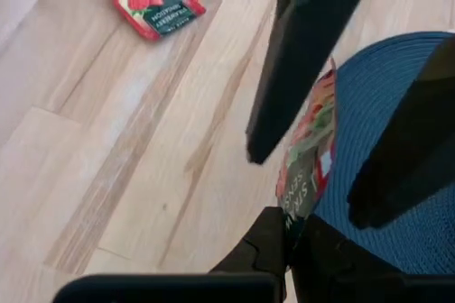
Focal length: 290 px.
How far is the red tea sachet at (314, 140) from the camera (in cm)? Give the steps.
True size ≈ 4.6 cm
Opposite edges: (286, 228), (334, 82)
Apparent size = √((334 - 286)² + (228 - 82)²) = 154 px
Depth = focal length · true size / apparent size = 290 · 4.6 / 154 = 8.7 cm
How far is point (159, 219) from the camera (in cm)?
21.5
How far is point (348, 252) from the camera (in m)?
0.067
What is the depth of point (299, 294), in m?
0.086
